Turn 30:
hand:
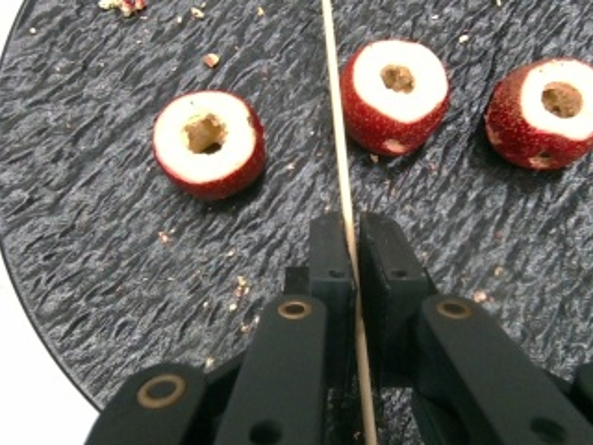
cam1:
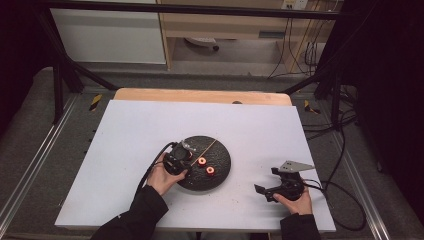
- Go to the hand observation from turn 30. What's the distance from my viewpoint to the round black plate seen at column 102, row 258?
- It's 109 mm away.
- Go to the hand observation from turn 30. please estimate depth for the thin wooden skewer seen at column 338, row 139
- The thin wooden skewer seen at column 338, row 139 sits about 110 mm away.
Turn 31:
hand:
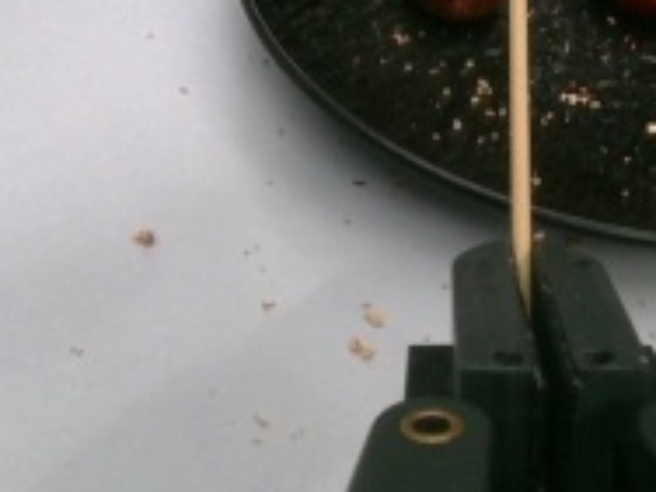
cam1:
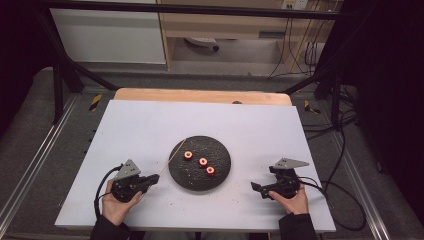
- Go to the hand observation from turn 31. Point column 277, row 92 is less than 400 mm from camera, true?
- Yes.
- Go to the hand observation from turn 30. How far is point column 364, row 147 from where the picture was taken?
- Looks like 118 mm.
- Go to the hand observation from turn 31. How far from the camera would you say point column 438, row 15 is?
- About 207 mm from the camera.
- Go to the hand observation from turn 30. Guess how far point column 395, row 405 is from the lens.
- I'd estimate 87 mm.
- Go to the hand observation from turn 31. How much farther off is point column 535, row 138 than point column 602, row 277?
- My estimate is 87 mm.
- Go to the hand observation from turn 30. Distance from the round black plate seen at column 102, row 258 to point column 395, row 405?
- It comes to 83 mm.
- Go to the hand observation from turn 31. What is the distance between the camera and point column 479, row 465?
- Around 64 mm.
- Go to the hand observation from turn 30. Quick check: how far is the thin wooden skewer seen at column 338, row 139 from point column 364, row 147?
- roughly 12 mm
